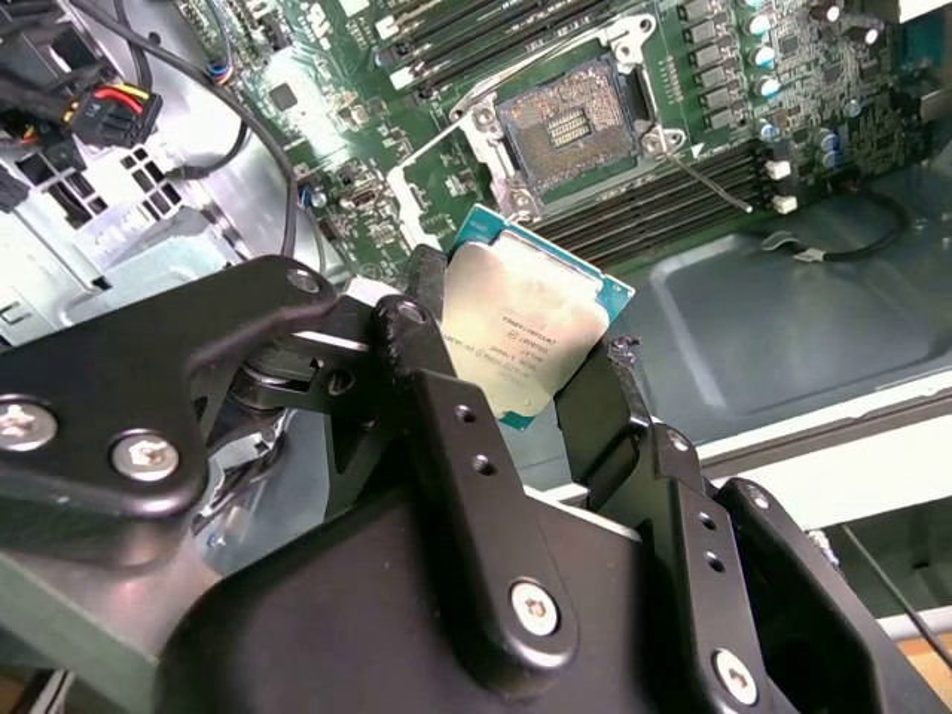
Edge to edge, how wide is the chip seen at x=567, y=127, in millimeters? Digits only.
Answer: 56
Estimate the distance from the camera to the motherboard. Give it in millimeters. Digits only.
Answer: 289
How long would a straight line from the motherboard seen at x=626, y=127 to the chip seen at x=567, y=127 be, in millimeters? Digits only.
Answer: 29
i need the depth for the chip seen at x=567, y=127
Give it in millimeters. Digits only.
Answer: 290
